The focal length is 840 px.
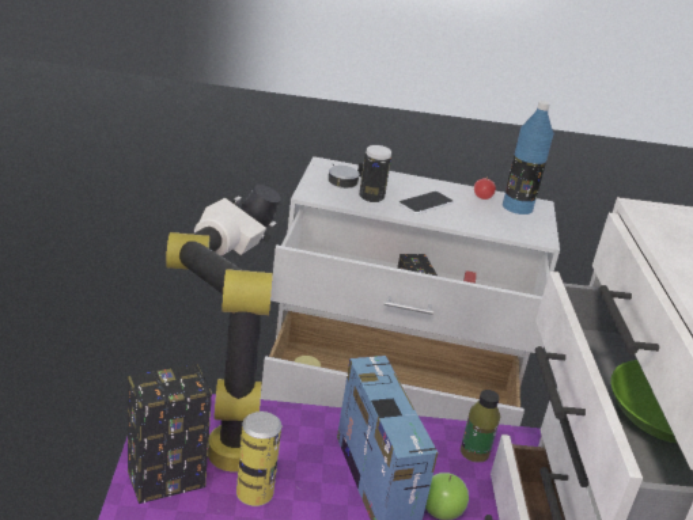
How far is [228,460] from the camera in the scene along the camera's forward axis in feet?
4.038

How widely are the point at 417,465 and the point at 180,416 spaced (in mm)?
321

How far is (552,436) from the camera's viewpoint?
46.83 inches

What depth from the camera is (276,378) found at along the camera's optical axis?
2207 millimetres

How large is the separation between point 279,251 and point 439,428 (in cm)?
76.2

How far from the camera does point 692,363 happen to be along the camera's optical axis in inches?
31.52

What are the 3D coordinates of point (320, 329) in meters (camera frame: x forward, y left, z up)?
(2.479, 0.078, -0.204)

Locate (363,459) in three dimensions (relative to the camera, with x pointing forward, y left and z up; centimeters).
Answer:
(121.7, -2.4, -28.8)

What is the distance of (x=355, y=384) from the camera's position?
1.239 meters

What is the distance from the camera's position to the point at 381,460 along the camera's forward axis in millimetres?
1147

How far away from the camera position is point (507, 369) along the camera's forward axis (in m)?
2.442

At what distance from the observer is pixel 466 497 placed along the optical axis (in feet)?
3.932

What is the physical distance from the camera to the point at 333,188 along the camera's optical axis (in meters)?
2.307

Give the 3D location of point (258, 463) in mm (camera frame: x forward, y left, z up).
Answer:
(1150, 119, -277)
